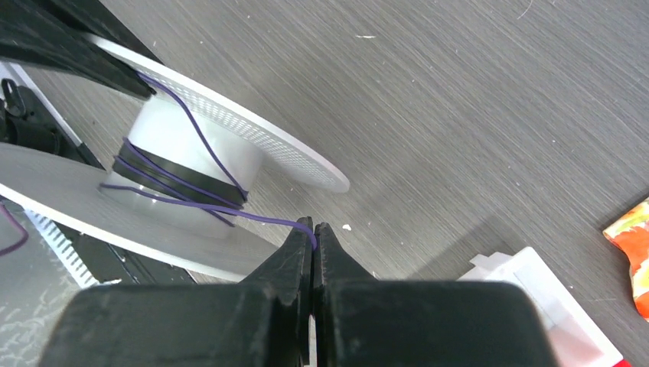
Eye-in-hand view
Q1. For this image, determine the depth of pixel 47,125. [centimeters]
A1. 45.9 cm.

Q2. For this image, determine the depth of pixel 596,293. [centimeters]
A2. 36.2 cm.

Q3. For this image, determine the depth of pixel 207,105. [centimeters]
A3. 14.3 cm.

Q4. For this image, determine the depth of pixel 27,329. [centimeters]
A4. 44.0 cm.

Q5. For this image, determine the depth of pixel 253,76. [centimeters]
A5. 43.5 cm.

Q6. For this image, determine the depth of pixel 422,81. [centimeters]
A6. 40.5 cm.

